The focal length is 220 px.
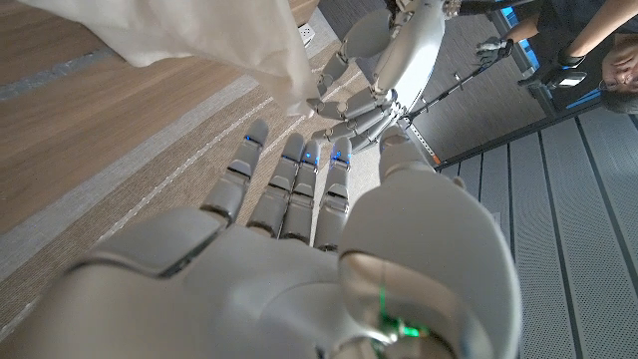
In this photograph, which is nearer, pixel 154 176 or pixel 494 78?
pixel 154 176

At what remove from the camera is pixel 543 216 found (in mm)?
1324

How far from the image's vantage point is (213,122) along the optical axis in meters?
0.604

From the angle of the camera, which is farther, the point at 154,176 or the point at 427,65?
the point at 154,176

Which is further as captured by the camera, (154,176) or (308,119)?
(308,119)

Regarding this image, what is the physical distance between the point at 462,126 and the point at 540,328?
64.33 inches

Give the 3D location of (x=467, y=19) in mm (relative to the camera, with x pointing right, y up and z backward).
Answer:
(1034, 1113, -1589)

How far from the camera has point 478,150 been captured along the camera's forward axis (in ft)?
7.129

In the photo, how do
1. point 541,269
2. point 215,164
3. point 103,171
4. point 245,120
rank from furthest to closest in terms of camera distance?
1. point 541,269
2. point 245,120
3. point 215,164
4. point 103,171

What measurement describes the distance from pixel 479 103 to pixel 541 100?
1.272 feet

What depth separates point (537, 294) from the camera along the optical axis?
1.092 m

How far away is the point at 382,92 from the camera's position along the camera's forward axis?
24.4 centimetres

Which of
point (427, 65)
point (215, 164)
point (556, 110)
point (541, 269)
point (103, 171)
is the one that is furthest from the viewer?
point (556, 110)

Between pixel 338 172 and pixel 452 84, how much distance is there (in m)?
2.254

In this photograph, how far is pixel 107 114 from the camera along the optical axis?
0.354m

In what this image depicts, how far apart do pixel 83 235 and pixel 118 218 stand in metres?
0.053

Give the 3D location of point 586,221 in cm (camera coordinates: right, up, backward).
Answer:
(136.8, -16.6, -115.0)

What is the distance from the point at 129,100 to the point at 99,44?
126mm

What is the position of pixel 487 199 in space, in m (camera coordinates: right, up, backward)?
(1.287, -0.091, -1.727)

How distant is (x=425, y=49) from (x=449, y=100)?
213.6 centimetres

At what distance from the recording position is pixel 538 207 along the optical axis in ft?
4.524

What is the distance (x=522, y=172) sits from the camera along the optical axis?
1655 millimetres

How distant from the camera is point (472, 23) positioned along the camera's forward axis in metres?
1.589
